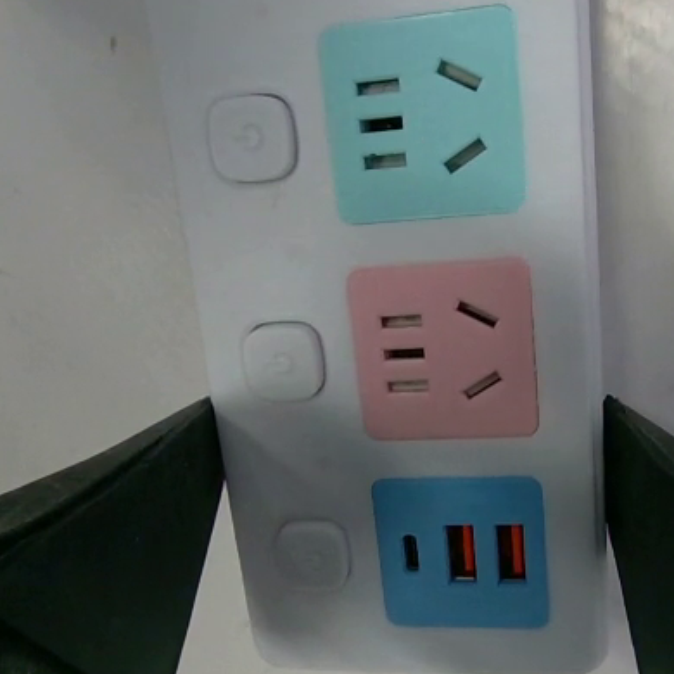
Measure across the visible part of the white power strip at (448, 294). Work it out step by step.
True size ~ 7.4 cm
Edges: (199, 304), (596, 289)
Size in the image = sqrt((596 - 199)**2 + (304 - 289)**2) = 397 px
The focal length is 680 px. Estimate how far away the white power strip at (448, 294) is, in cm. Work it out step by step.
Depth = focal length * true size / size in the image = 680 * 7.4 / 397 = 12.7 cm
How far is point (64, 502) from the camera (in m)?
0.090
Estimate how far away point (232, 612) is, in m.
0.203
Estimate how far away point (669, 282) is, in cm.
14.5
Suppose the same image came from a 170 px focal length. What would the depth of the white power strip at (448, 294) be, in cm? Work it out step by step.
Depth = focal length * true size / size in the image = 170 * 7.4 / 397 = 3.2 cm
